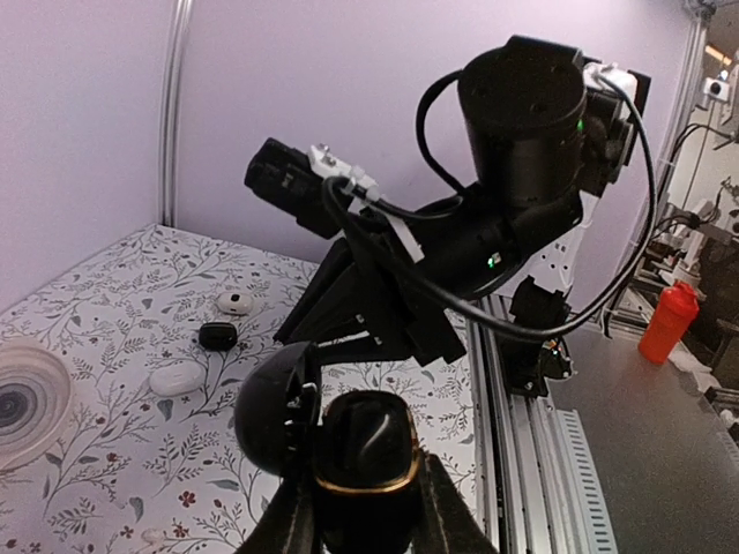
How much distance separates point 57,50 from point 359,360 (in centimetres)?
63.2

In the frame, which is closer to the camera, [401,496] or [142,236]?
[401,496]

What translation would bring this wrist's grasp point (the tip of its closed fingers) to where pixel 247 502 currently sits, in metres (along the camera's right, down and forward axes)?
(-0.110, 0.163, 0.219)

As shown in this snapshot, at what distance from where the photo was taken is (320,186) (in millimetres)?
177

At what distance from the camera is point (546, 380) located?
0.56 metres

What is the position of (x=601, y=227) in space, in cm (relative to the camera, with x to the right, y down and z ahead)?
(48.0, -8.9, 70.4)

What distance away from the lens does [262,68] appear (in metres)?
0.69

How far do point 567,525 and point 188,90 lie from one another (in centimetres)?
98.0

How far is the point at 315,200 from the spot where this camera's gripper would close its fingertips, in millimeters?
123

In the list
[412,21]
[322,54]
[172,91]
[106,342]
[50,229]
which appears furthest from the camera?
[172,91]

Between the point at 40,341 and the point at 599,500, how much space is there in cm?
75.1

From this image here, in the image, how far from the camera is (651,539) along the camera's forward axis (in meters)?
0.30

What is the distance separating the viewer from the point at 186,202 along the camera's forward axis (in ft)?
2.76

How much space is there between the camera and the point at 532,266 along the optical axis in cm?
51.6

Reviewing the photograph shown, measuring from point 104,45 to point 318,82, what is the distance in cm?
40.7

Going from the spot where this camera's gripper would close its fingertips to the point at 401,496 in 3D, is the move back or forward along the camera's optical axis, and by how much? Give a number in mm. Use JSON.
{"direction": "back", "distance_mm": 24}

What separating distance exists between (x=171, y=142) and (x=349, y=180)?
2.524 feet

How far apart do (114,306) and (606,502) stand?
0.73 meters

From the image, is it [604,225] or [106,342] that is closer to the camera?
[106,342]

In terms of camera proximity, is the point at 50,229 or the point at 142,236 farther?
the point at 142,236

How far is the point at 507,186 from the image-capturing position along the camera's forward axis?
0.17 m

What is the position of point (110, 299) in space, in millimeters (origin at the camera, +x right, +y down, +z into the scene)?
(-405, 44, 534)

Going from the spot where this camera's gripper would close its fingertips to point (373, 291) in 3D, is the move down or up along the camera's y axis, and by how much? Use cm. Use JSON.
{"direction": "up", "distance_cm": 4.2}

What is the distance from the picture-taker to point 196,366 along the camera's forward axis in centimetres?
43.4

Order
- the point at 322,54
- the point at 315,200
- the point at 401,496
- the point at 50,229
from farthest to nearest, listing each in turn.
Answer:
the point at 322,54 > the point at 50,229 > the point at 315,200 > the point at 401,496

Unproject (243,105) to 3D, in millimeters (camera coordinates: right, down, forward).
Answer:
(-249, -337, 726)

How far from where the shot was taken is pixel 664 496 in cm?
35.5
